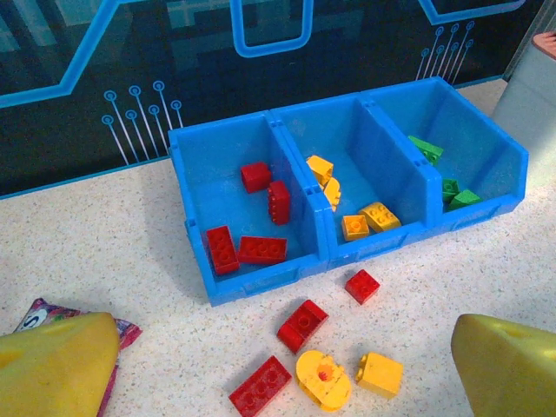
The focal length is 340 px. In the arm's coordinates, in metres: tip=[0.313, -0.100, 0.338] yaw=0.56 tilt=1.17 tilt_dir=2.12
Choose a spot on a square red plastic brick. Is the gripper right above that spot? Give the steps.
Square red plastic brick: at (269, 380)
Going straight down, the gripper lands: below the picture
Offset right in the picture ≈ -0.006 m
Offset up in the picture ≈ 0.059 m
Picture right, in the arm's axes = (cos(yaw), sin(yaw)) = (cos(0.56), sin(0.56)) = (0.847, 0.531)
Picture up, in the arm's axes = (-sin(yaw), cos(yaw)) = (-0.531, 0.847)
Move = offset right * picture right + offset up * picture up = -0.006 * (0.847, 0.531) + 0.059 * (-0.531, 0.847) = (-0.036, 0.047) m
Target = tip + move = (0.313, -0.100) + (-0.036, 0.047) = (0.277, -0.053) m
Length of the move = sqrt((-0.036)^2 + 0.047^2) = 0.059 m
Lined up (within 0.02 m)? 0.059 >= 0.02, so no
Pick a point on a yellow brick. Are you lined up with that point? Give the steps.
Yellow brick: at (379, 373)
Going straight down, the gripper lands: below the picture
Offset right in the picture ≈ 0.110 m
Offset up in the picture ≈ 0.063 m
Picture right, in the arm's axes = (cos(yaw), sin(yaw)) = (cos(0.56), sin(0.56)) = (0.847, 0.531)
Picture up, in the arm's axes = (-sin(yaw), cos(yaw)) = (-0.531, 0.847)
Move = offset right * picture right + offset up * picture up = 0.110 * (0.847, 0.531) + 0.063 * (-0.531, 0.847) = (0.060, 0.112) m
Target = tip + move = (0.313, -0.100) + (0.060, 0.112) = (0.373, 0.012) m
Length of the move = sqrt(0.060^2 + 0.112^2) = 0.127 m
Lined up (within 0.02 m)? 0.127 >= 0.02, so no
